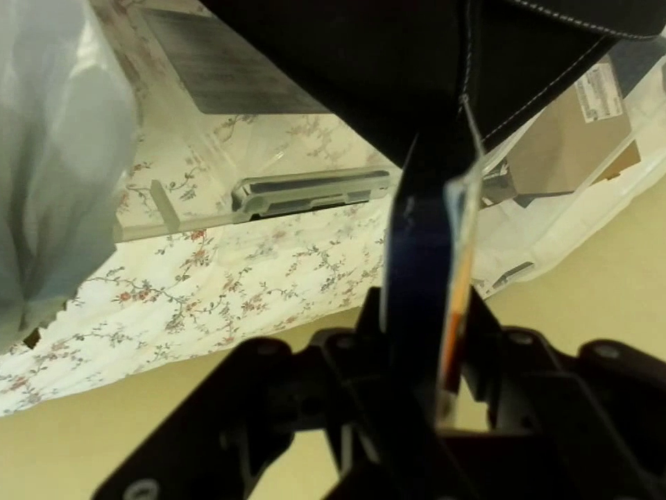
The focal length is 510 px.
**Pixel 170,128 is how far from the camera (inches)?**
11.4in.

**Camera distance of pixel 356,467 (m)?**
0.088m.

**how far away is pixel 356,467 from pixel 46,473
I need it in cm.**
110.7cm.

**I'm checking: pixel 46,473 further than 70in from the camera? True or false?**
False.

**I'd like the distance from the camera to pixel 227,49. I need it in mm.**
339mm.

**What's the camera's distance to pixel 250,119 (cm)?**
32.0cm.

